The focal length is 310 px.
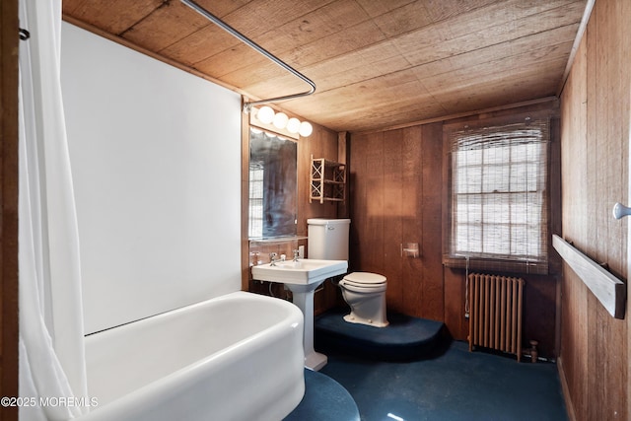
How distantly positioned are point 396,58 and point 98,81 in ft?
5.77

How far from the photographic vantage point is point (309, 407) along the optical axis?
1.84m

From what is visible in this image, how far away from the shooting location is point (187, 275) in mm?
2156

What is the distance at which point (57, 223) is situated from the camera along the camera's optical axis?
956 mm

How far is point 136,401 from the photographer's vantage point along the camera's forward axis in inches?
40.8

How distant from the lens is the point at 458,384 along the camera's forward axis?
2.34m

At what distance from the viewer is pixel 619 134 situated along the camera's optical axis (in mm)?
1044

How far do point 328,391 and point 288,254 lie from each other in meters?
1.34

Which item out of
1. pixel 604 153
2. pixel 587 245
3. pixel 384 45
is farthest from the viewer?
pixel 384 45

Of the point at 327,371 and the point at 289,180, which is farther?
the point at 289,180

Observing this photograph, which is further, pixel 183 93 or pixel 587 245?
pixel 183 93

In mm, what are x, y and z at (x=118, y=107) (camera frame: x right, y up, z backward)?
(-1137, 592, -1783)

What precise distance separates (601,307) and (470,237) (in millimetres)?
1745

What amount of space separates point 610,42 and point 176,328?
98.4 inches

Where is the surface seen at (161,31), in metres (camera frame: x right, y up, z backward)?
(-0.85, 0.99, -1.70)

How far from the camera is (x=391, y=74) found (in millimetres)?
2215

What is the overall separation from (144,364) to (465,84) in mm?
2865

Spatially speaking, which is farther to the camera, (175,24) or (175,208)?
(175,208)

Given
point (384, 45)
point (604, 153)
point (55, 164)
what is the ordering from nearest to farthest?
point (55, 164)
point (604, 153)
point (384, 45)

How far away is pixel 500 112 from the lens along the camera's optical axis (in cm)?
287

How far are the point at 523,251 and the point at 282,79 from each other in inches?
98.9

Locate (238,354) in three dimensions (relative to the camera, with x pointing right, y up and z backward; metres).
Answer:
(-0.35, -0.65, -1.40)

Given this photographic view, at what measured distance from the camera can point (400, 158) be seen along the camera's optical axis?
3.44 m
